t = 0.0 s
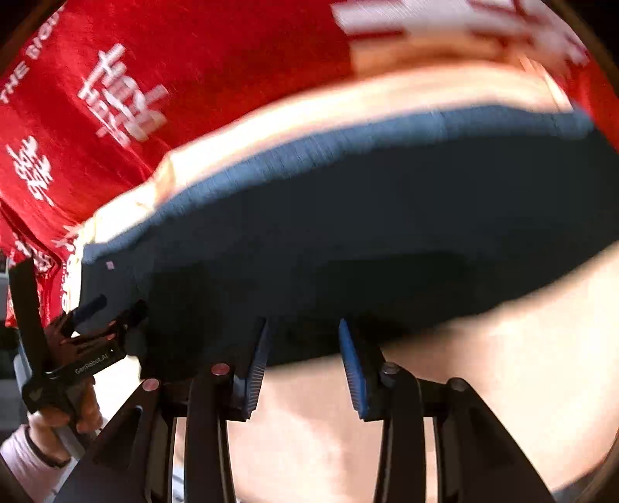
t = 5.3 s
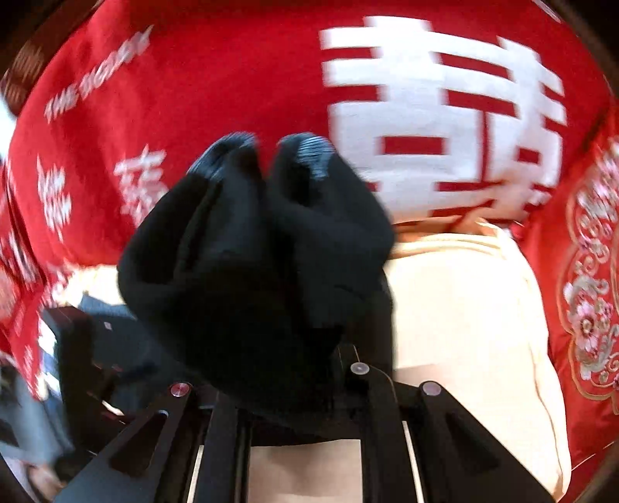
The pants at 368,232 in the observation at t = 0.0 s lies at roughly 162 millimetres from the camera.
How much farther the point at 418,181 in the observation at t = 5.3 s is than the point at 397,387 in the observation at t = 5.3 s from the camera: 166 millimetres.
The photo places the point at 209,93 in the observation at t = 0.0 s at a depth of 195 millimetres.
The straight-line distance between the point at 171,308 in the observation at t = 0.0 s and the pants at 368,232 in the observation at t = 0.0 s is 204 millimetres.
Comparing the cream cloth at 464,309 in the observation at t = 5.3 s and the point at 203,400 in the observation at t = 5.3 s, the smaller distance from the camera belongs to the point at 203,400 in the observation at t = 5.3 s.
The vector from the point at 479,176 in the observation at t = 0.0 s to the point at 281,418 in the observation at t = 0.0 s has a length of 247 millimetres.
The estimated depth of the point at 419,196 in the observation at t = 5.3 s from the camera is 248 millimetres.
